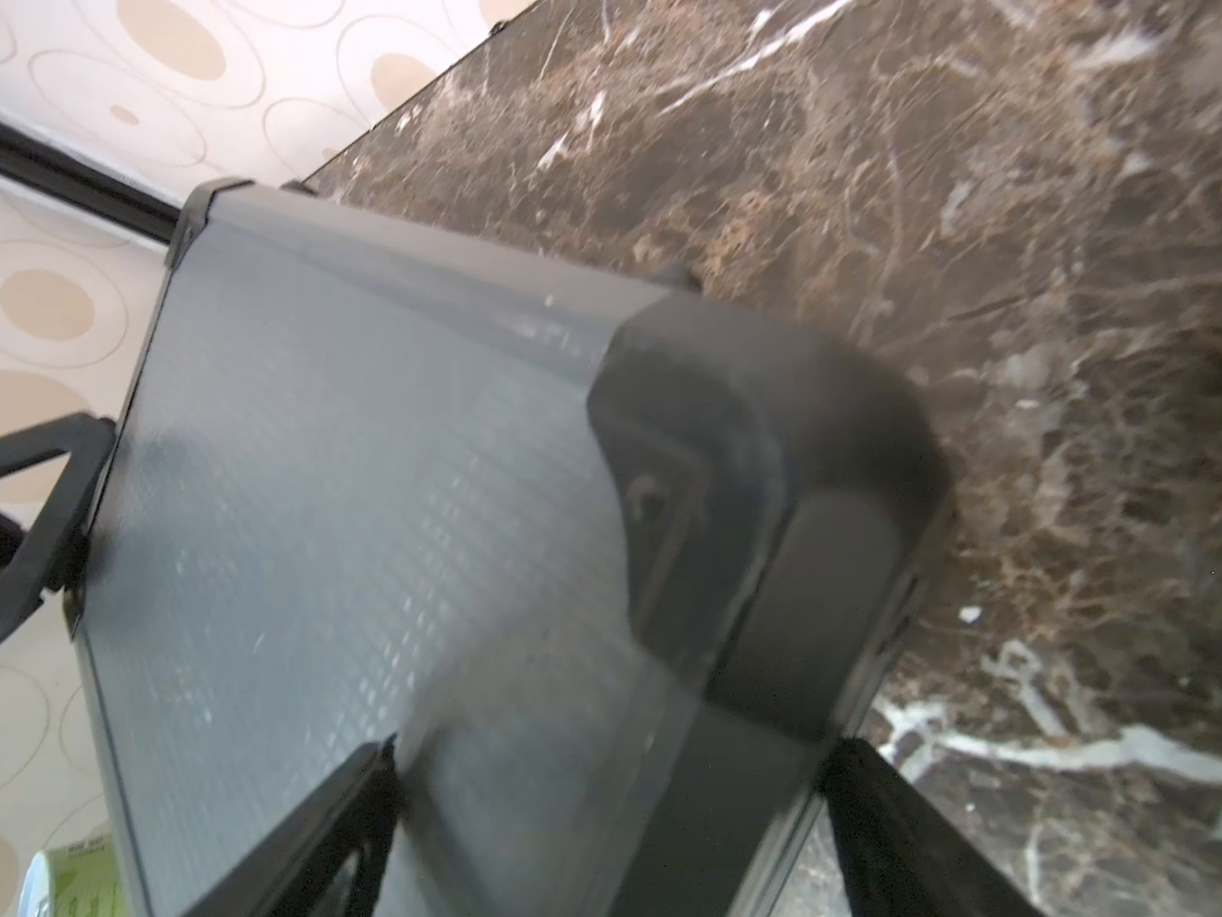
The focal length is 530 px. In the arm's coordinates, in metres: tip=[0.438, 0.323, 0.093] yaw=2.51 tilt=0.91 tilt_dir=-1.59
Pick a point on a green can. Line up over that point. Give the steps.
Green can: at (73, 909)
Spot straight below the gripper: (614, 770)
Gap right in the image ~ -0.416 m
Gap up in the image ~ -0.142 m
Image right, in the arm's axes = (cos(yaw), sin(yaw)) = (cos(2.51), sin(2.51)) = (-0.807, 0.590)
Image up, in the arm's axes = (-sin(yaw), cos(yaw)) = (-0.590, -0.807)
Move = gap right * image right + gap up * image up = -0.416 * (-0.807, 0.590) + (-0.142) * (-0.590, -0.807) = (0.419, -0.131) m
Target = tip + move = (0.438, 0.323) + (0.419, -0.131) = (0.857, 0.192) m
Distance to move = sqrt(0.419**2 + (-0.131)**2) = 0.439 m
Lined up to begin with (within 0.02 m)? 0.439 >= 0.02, so no
